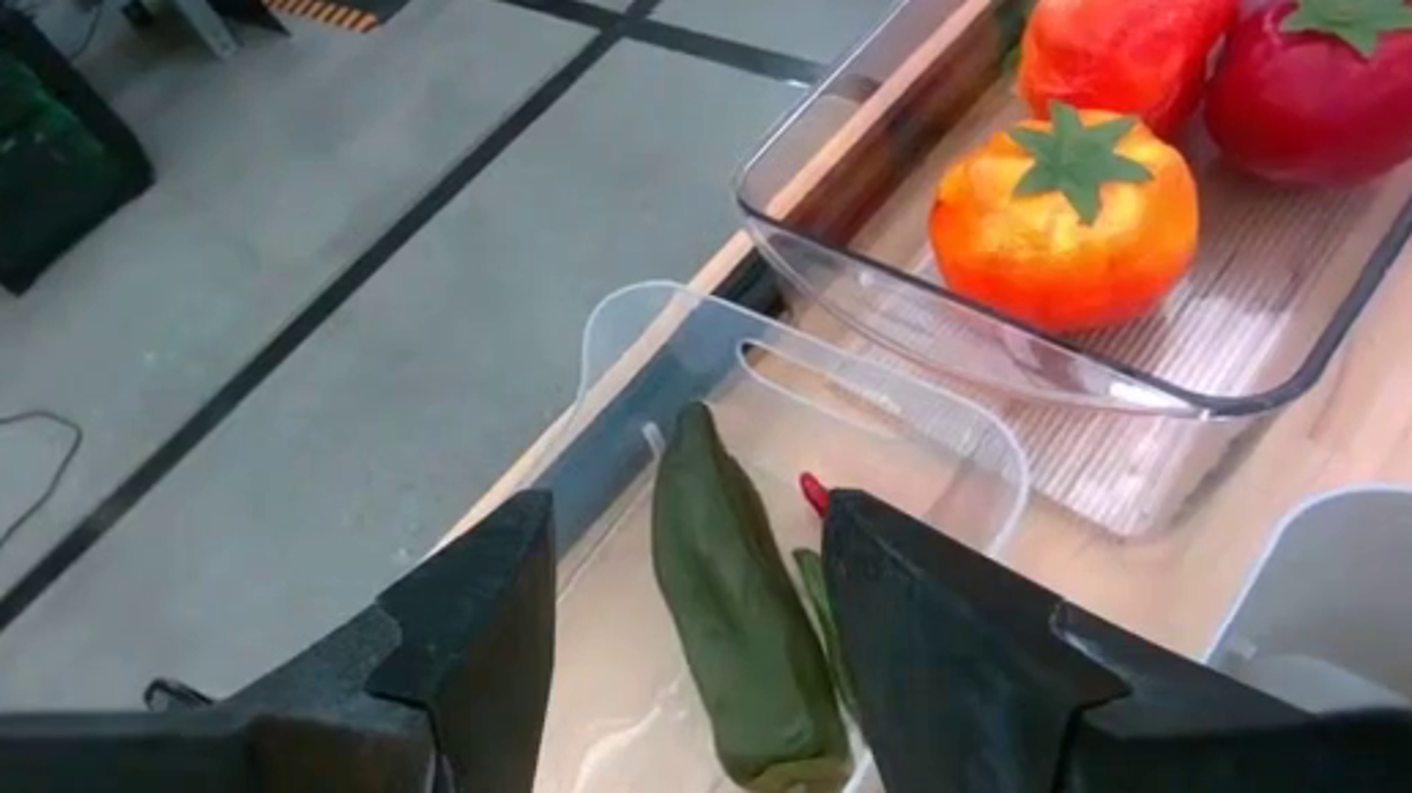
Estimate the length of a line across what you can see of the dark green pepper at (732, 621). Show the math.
Real span ≈ 3.8 cm
Endpoints: (679, 640), (801, 598)
Span in pixels = √((801 - 679)² + (640 - 598)²) = 129 px
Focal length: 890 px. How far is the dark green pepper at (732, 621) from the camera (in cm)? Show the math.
Depth = focal length × real span / span in pixels = 890 × 3.8 / 129 = 26.2 cm
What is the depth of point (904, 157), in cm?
38.1
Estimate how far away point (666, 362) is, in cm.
31.5
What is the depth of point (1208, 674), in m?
0.06
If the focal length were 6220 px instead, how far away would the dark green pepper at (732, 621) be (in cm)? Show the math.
Depth = focal length × real span / span in pixels = 6220 × 3.8 / 129 = 183.2 cm
